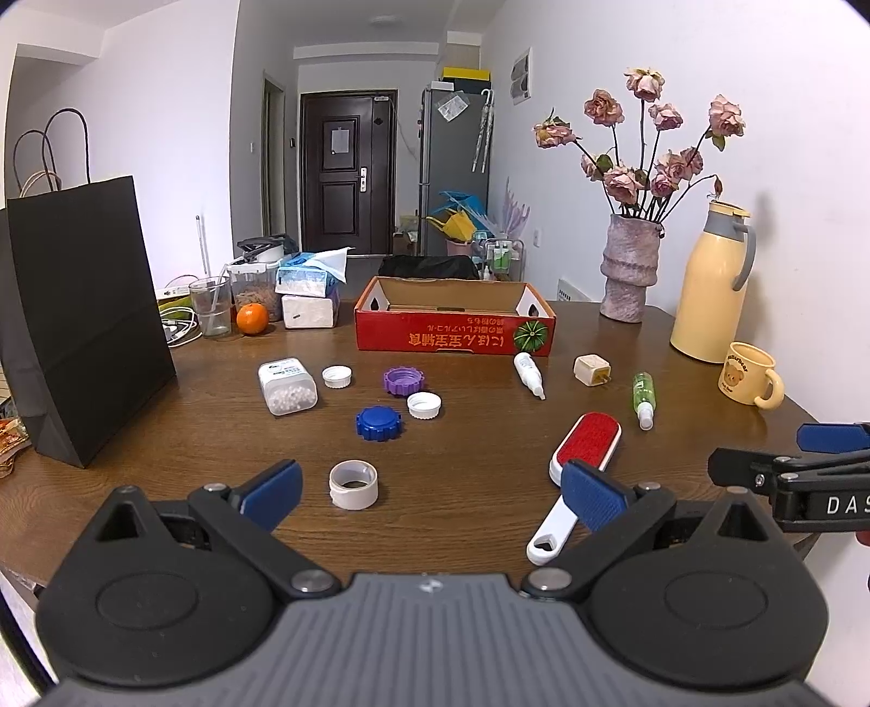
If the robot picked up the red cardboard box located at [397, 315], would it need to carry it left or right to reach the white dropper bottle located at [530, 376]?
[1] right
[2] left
[1]
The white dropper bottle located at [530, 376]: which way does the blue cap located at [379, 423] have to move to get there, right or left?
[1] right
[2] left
[1]
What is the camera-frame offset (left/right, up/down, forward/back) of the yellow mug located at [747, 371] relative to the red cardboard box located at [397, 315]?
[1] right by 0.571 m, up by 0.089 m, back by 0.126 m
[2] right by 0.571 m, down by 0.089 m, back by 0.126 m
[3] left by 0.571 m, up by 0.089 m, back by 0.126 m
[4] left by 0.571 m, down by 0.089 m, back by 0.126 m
[2]
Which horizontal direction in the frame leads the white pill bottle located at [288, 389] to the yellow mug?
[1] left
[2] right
[2]
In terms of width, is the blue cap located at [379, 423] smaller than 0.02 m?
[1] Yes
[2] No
[2]
